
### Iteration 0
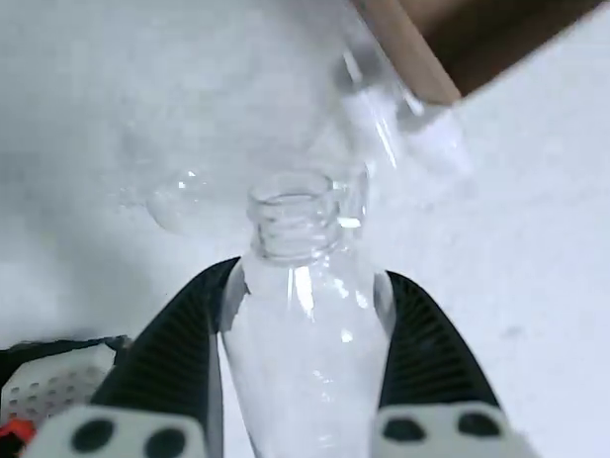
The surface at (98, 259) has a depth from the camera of 9.3 inches.
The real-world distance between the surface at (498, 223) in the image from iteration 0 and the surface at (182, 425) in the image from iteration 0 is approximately 8.2 inches.

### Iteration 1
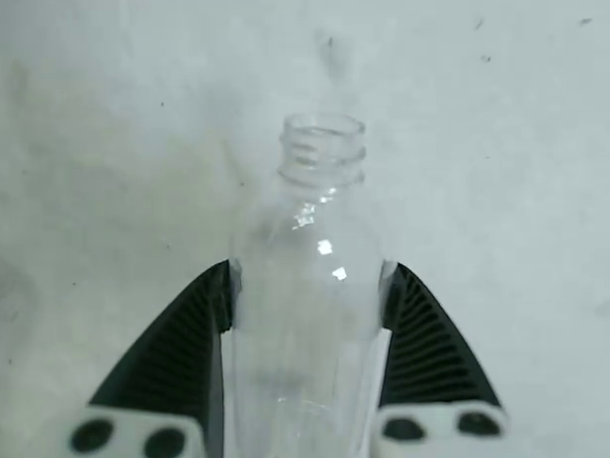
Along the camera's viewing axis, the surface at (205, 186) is 6.1 inches out.
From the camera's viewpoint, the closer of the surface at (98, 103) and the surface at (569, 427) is the surface at (98, 103).

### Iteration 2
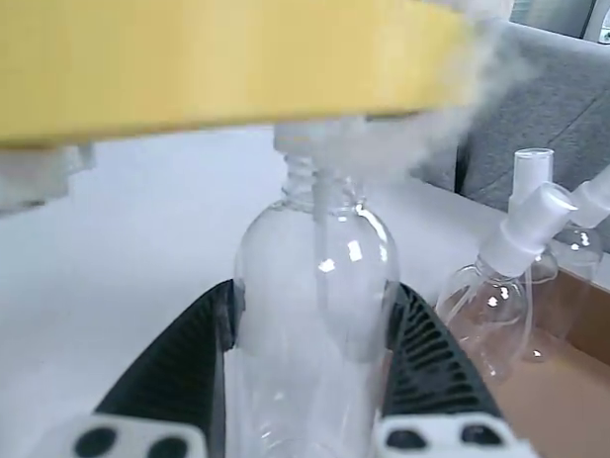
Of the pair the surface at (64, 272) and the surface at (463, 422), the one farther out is the surface at (64, 272).

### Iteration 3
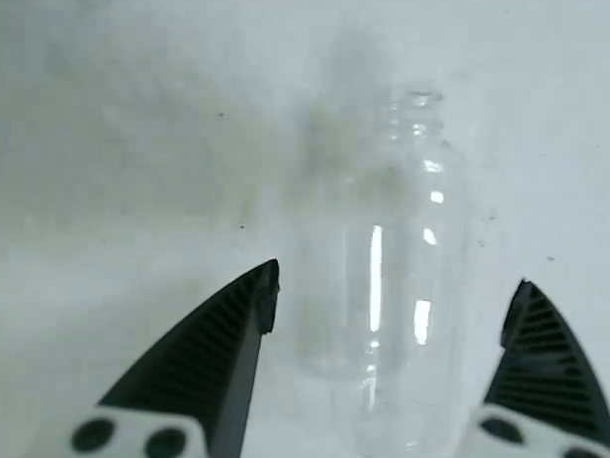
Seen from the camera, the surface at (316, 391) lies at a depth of 6.5 inches.
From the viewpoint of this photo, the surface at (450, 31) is 5.7 inches away.
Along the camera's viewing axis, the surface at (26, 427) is 5.9 inches out.
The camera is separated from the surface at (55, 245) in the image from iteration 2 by 15.6 inches.
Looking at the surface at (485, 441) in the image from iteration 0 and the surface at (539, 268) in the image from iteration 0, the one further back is the surface at (539, 268) in the image from iteration 0.
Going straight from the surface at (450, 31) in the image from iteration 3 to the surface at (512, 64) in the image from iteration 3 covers 1.0 inches.
